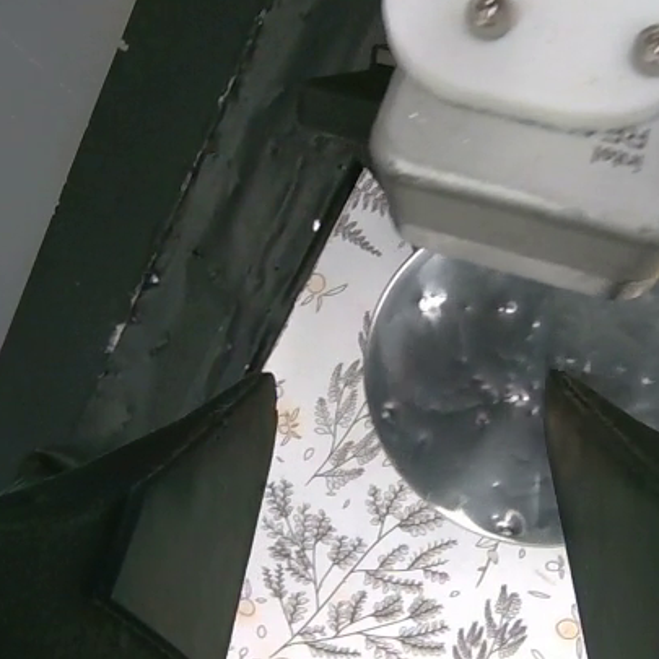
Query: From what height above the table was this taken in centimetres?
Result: The camera is at 25.0 centimeters.
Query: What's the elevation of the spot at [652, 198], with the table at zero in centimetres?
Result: Its height is 17.6 centimeters.
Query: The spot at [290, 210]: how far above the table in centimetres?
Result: It's 0.0 centimeters up.
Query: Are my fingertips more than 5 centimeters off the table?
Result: yes
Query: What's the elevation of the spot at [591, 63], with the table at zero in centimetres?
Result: Its height is 17.2 centimeters.
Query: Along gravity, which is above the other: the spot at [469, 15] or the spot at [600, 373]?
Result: It's the spot at [469, 15].
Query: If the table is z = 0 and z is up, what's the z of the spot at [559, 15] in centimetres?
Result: It's 17.0 centimeters up.
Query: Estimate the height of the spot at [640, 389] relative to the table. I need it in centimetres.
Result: Its height is 10.2 centimeters.
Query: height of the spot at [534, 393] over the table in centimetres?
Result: Its height is 10.1 centimeters.
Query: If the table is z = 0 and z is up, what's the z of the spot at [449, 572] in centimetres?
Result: Its height is 0.0 centimeters.
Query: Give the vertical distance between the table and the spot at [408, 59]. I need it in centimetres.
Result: It's 17.2 centimeters up.
